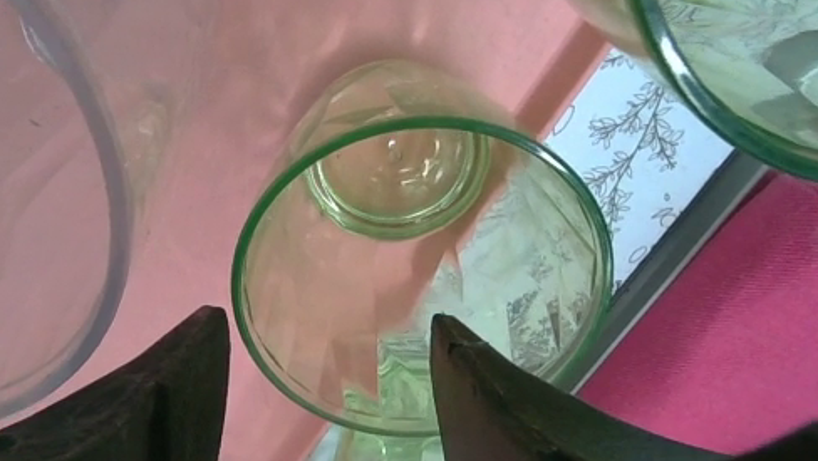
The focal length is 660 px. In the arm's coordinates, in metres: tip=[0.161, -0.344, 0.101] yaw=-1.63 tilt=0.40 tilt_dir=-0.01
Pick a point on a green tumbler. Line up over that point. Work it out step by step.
Green tumbler: pixel (429, 258)
Going straight down, the gripper lands at: (335, 181)
Error right in the picture: about 0.035 m
Error up in the picture: about -0.032 m
Picture right, in the arm's axes = (cos(yaw), sin(yaw)) = (cos(-1.63), sin(-1.63)) = (-0.059, -0.998)
Picture up, in the arm's axes = (-sin(yaw), cos(yaw)) = (0.998, -0.059)
Move = error right * picture right + error up * picture up = 0.035 * (-0.059, -0.998) + (-0.032) * (0.998, -0.059) = (-0.034, -0.033) m
New position = tip + move = (0.161, -0.344) + (-0.034, -0.033) = (0.127, -0.377) m
Distance to move = sqrt((-0.034)^2 + (-0.033)^2) = 0.047 m
Lined up before the move (within 0.02 m)? 0.047 >= 0.02, so no
